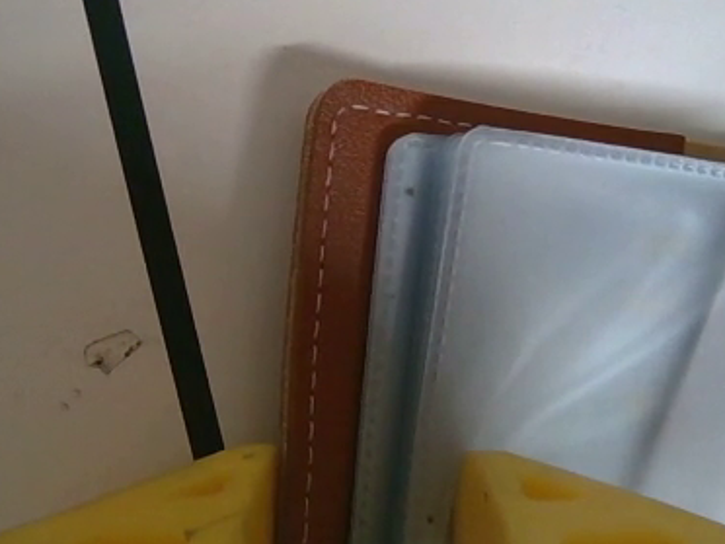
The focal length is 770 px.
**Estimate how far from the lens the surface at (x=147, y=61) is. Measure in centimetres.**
~9 cm

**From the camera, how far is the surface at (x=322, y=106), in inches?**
~3 in

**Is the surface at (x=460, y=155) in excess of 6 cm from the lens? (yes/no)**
yes

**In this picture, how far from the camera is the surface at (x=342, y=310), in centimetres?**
~9 cm

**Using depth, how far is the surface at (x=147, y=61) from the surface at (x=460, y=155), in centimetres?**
~4 cm

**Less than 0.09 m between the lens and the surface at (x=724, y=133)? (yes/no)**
no

